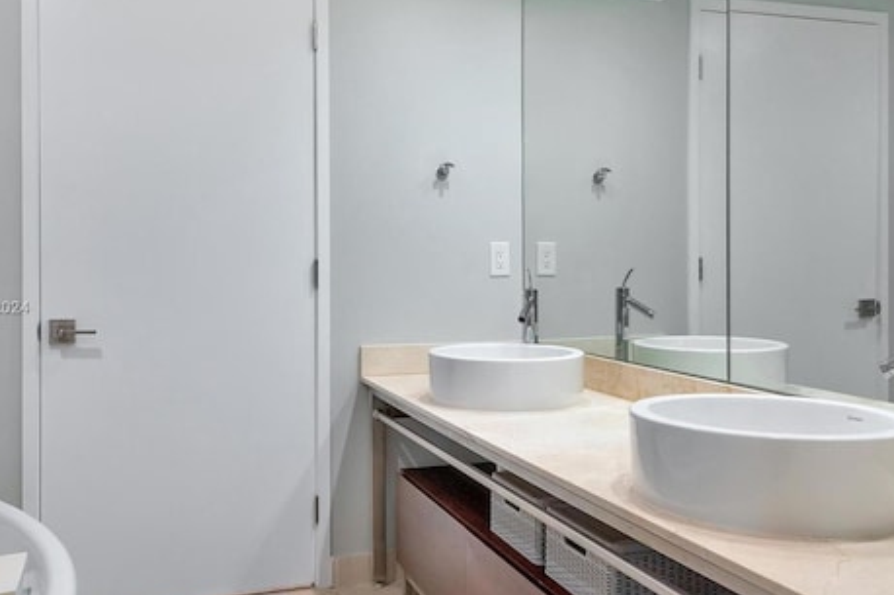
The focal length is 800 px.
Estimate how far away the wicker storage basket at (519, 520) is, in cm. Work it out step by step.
Endpoints: (498, 469), (543, 567)
Physical size ≈ 24.4 cm
Size in the image = √((543 − 498)² + (567 − 469)²) = 108 px
Distance from the camera = focal length × physical size / size in the image = 800 × 24.4 / 108 = 180.7 cm
